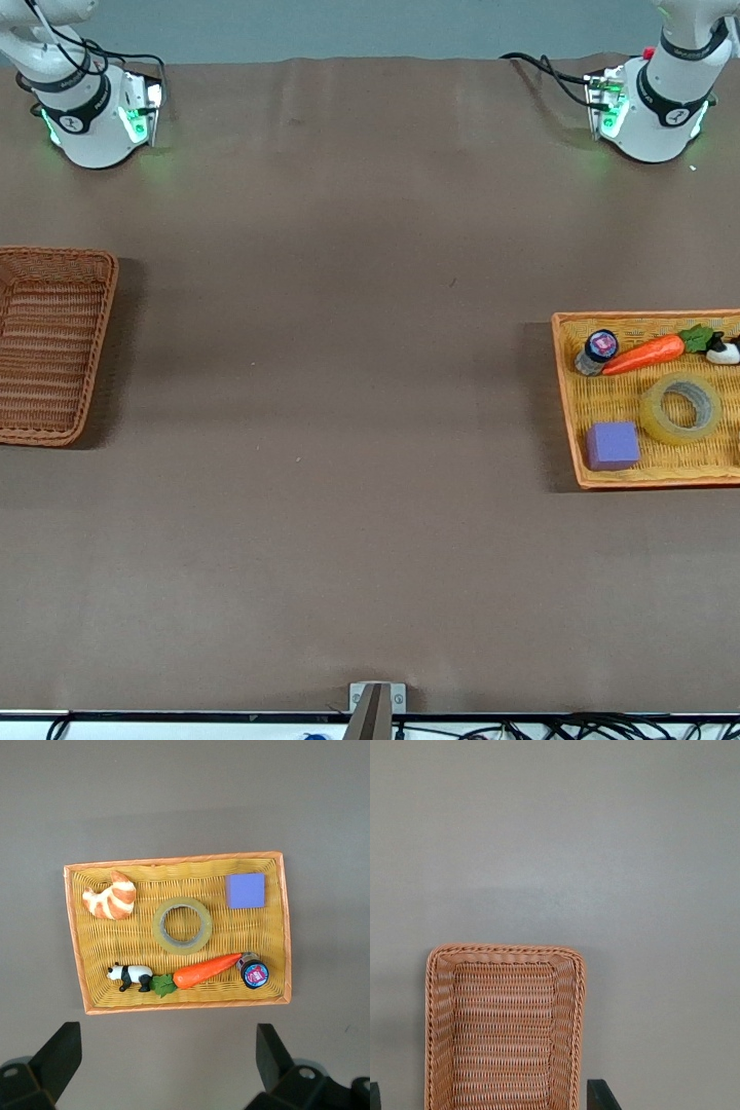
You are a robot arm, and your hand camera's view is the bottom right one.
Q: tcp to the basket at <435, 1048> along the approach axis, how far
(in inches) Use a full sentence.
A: The basket at <435, 1048> lies ahead of the gripper tips, along the gripper axis, by 14.9 in.
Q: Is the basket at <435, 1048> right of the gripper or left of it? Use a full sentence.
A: Aligning the TCP with the basket at <435, 1048> requires a shift to the left.
